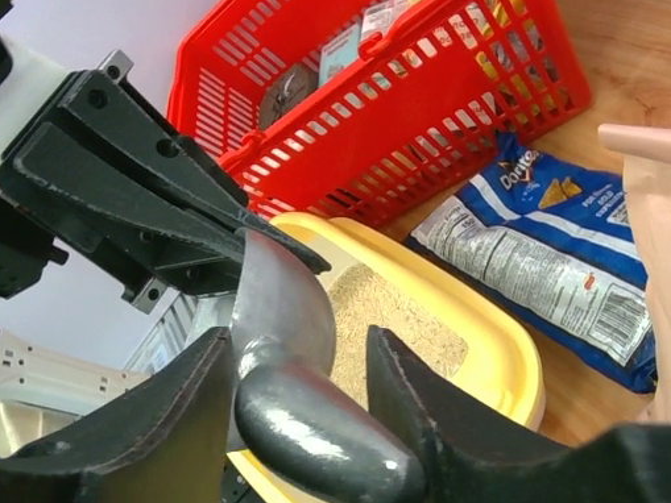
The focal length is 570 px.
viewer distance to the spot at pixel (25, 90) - 22 centimetres
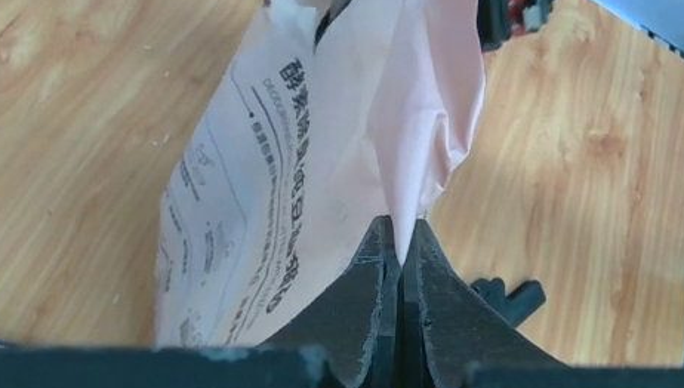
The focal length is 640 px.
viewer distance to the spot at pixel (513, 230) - 50 centimetres
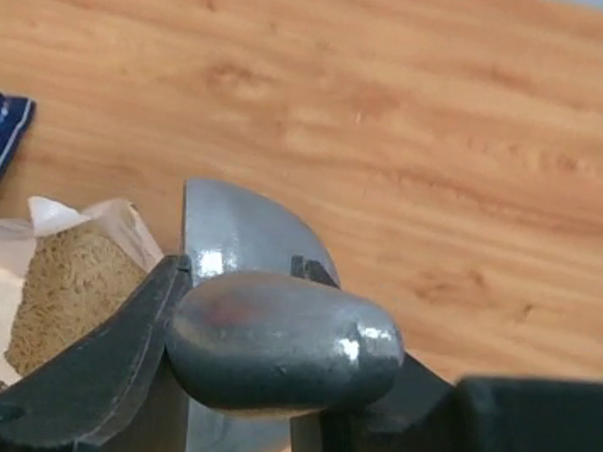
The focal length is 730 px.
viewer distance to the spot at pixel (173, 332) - 9 centimetres
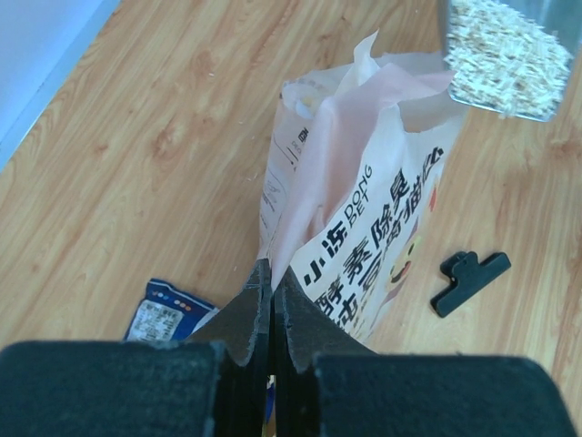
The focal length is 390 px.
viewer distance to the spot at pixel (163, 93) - 47 centimetres
